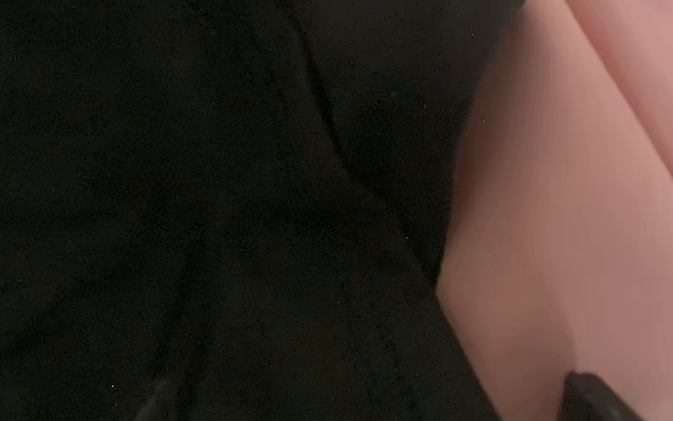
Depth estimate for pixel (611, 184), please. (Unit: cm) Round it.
9
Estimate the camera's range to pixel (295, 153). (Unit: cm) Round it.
10
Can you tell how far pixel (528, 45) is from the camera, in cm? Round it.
9
